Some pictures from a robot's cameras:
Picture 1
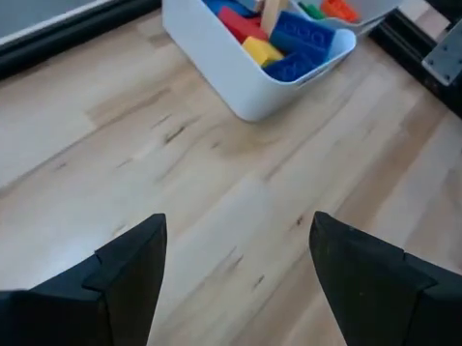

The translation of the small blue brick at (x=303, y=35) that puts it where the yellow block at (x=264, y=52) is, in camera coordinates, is 4.8 cm left, 3.1 cm down and 3.2 cm back.
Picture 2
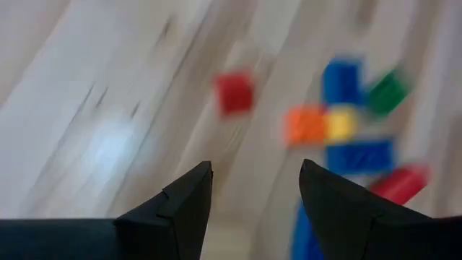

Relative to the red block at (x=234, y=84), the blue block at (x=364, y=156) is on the right in the image.
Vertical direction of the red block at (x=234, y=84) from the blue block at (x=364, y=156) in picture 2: up
